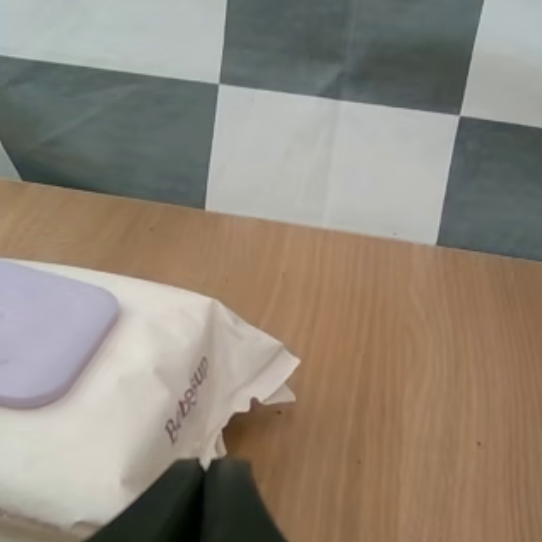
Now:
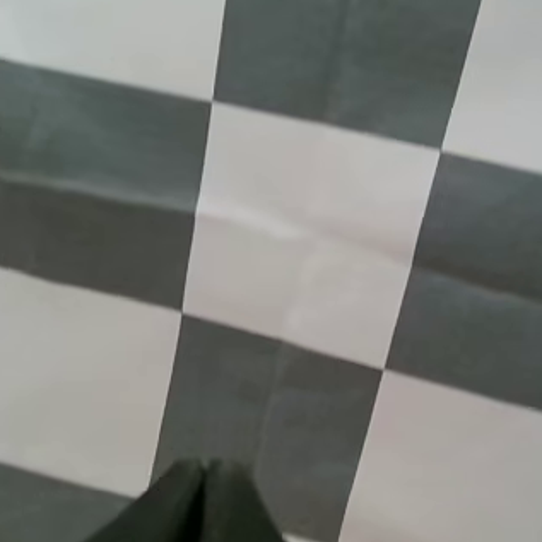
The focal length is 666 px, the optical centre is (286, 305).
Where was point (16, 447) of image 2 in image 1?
[57, 35]
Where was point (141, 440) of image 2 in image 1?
[206, 1]
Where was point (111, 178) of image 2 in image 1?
out of view
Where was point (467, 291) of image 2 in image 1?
out of view
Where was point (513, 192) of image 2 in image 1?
out of view
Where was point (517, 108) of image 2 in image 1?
out of view
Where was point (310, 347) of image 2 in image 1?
out of view
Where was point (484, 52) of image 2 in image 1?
out of view
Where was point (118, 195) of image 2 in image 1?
out of view
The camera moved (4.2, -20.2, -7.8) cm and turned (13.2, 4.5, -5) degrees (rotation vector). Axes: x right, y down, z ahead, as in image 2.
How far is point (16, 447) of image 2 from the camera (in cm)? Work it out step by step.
In image 1: (57, 35)
Lens distortion: small
Without the rotation = (57, 35) rotated by (-13.2, -4.5, 5) degrees = (31, 176)
Disparity in y = 176 - 447 = -271 px
Pixels from centre = 176 - 305 = -129 px
Depth = (focal length * move down - pixels from centre * move ahead) / disparity = (666 * (-20.2) - (-129) * (-7.8)) / (-271) = (-13453.2 - 1006.2) / (-271) = -14459.4 / (-271) = 53.4 cm
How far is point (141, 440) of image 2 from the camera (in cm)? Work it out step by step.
In image 1: (206, 1)
Lens distortion: small
Without the rotation = (206, 1) rotated by (-13.2, -4.5, 5) degrees = (179, 162)
Disparity in y = 162 - 440 = -278 px
Pixels from centre = 162 - 305 = -143 px
Depth = (focal length * move down - pixels from centre * move ahead) / disparity = (666 * (-20.2) - (-143) * (-7.8)) / (-278) = (-13453.2 - 1115.4) / (-278) = -14568.6 / (-278) = 52.4 cm
